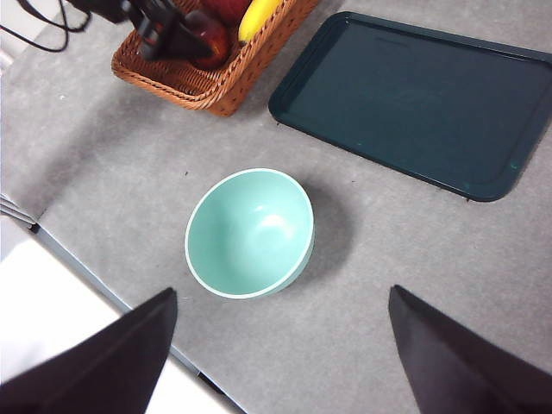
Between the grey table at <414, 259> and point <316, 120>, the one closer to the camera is the grey table at <414, 259>.
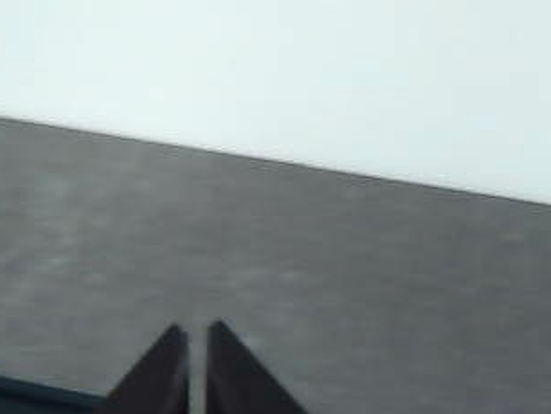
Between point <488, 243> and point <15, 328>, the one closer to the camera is point <15, 328>.
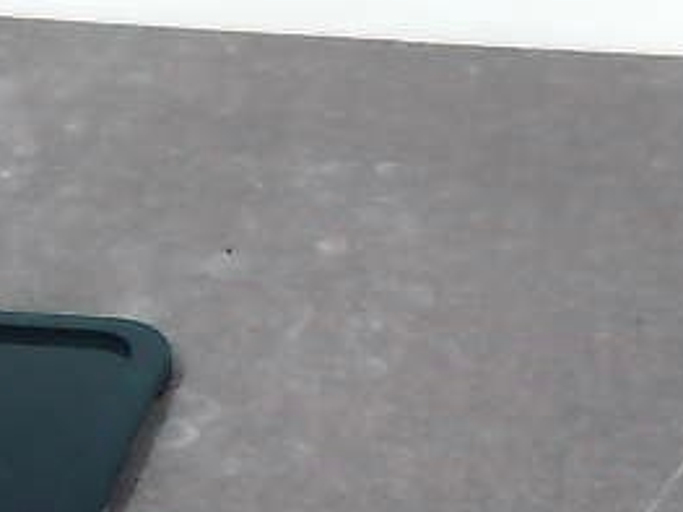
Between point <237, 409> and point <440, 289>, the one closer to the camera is point <237, 409>.
